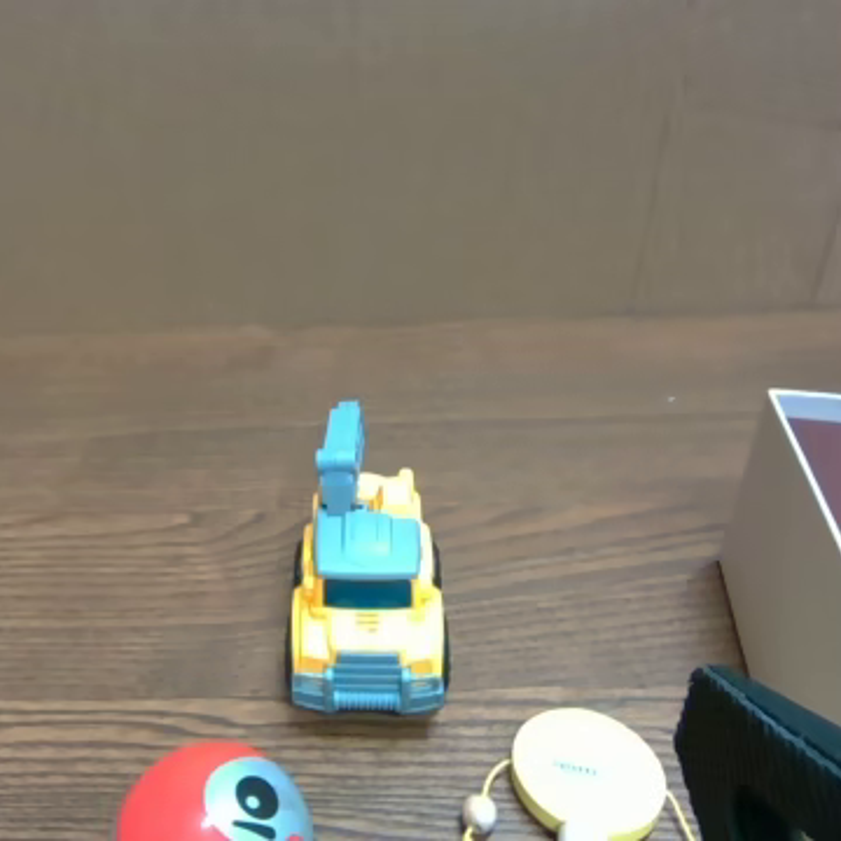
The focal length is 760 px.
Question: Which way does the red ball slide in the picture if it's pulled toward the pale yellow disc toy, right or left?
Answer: right

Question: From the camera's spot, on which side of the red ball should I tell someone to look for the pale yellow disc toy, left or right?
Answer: right

